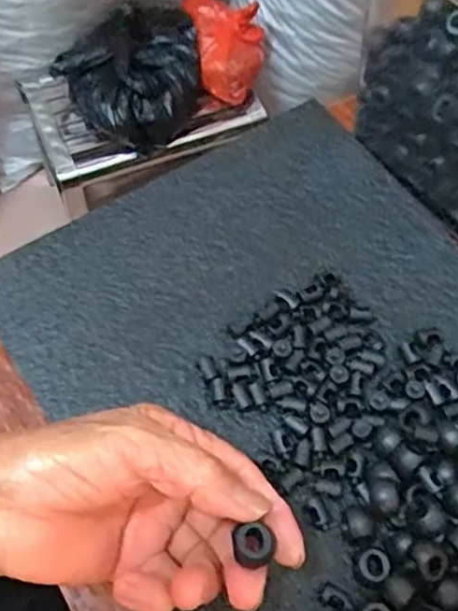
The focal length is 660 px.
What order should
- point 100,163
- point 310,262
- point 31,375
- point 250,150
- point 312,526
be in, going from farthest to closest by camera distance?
point 100,163
point 250,150
point 310,262
point 31,375
point 312,526

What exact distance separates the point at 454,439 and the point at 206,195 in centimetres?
19.5

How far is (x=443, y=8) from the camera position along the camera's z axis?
38.6 centimetres

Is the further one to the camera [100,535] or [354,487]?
[354,487]

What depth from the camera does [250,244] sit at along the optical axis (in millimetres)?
383

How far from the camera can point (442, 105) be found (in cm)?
36.4

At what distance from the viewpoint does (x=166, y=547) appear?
11.03 inches

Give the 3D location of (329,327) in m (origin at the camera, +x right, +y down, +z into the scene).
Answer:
(0.053, 0.012, 0.354)

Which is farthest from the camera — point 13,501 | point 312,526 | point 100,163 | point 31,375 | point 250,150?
point 100,163

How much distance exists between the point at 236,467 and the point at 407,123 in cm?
22.4

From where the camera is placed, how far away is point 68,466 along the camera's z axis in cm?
24.3

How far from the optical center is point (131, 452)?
24.8 cm

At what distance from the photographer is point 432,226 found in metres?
0.395

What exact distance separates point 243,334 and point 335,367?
0.050m

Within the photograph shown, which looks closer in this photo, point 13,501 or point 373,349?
point 13,501

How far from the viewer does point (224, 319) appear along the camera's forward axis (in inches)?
13.99

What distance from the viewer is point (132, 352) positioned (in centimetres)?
34.7

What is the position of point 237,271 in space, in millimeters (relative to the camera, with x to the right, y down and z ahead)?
(5, -19, 373)

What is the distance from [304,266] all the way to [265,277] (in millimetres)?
23

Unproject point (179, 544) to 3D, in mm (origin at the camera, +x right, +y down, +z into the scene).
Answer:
(-21, 104, 282)

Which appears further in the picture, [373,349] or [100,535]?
[373,349]

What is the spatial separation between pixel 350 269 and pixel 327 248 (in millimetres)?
19

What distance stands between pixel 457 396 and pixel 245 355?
4.32 inches
